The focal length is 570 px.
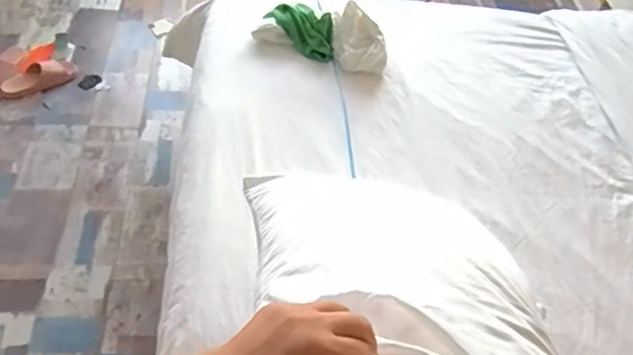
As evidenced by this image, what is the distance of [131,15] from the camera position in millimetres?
2095

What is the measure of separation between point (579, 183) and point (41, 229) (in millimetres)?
1317

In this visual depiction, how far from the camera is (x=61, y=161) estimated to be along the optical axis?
171.3 cm

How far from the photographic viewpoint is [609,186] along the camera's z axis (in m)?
1.19

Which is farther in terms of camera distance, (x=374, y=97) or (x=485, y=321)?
(x=374, y=97)

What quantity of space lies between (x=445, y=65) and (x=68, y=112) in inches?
45.25

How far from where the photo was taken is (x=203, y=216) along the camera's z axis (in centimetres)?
105.6

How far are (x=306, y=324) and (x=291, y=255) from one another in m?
0.32

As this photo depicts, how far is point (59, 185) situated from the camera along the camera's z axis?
161.5cm

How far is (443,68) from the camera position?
138.9 cm

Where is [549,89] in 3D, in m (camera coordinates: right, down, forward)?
(0.553, -0.210, 1.370)

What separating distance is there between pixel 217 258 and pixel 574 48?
3.492 ft

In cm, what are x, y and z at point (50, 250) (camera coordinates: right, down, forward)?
(-68.9, 18.9, 147.9)

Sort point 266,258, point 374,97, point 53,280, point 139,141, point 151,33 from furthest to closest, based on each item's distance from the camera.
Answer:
point 151,33 > point 139,141 > point 53,280 > point 374,97 > point 266,258

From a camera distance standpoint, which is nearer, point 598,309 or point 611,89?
point 598,309

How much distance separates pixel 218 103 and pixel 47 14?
3.947ft

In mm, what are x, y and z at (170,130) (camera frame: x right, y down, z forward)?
(-453, -145, 1785)

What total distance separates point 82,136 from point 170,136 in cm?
25.9

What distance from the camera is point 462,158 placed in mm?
1191

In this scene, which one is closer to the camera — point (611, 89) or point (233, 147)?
point (233, 147)

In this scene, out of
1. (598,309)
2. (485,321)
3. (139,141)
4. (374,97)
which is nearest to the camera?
(485,321)

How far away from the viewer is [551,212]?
3.711 ft

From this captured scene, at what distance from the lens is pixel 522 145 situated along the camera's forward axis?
4.082ft
